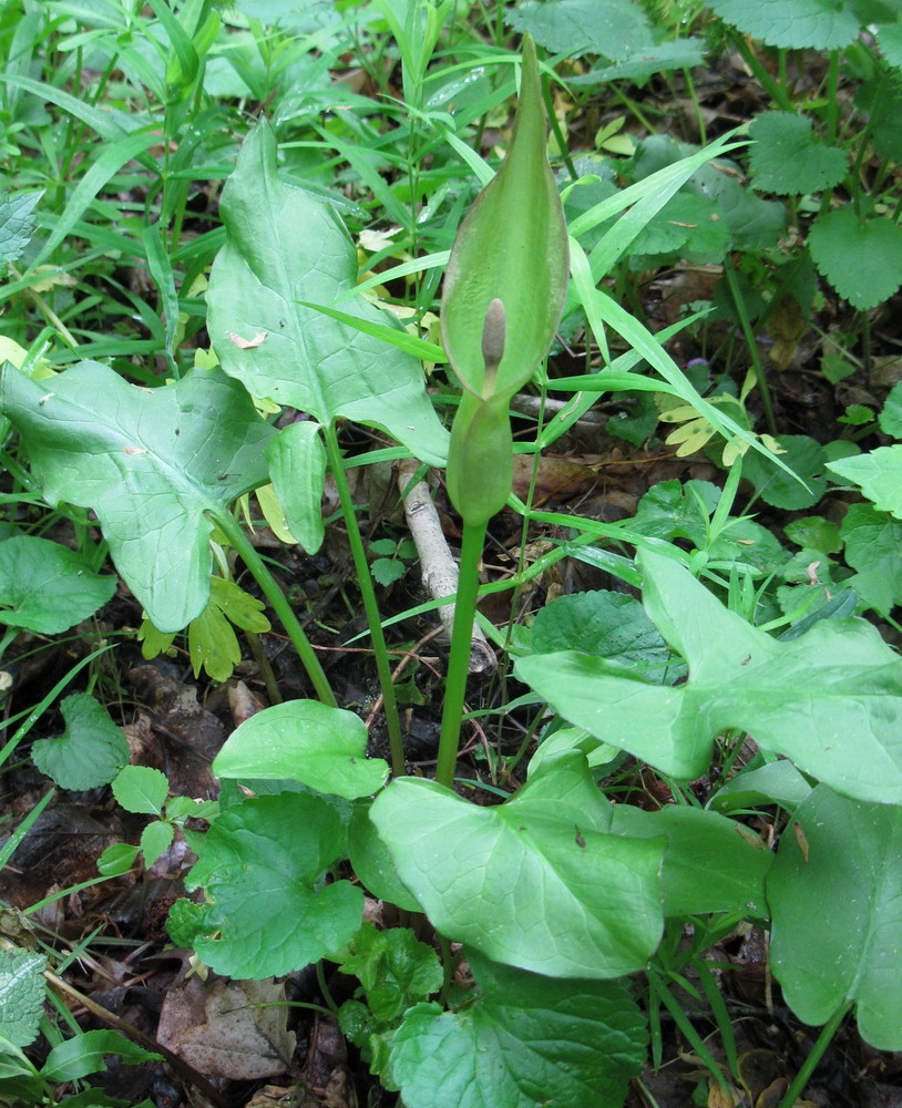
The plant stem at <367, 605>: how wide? Maybe 0.5 cm.
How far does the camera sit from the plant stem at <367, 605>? Looks like 62.7 cm.
